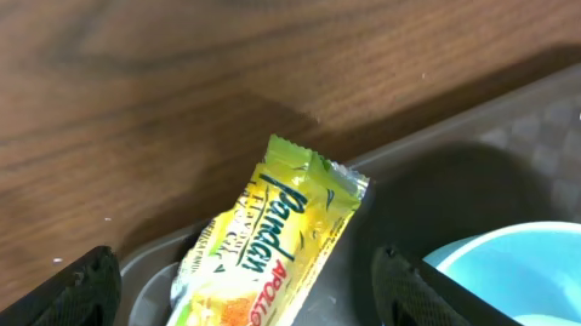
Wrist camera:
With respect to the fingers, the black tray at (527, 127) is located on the right.
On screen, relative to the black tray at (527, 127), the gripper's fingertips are lower.
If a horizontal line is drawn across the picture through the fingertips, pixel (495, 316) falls below it.
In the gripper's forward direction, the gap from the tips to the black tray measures 9.8 cm.
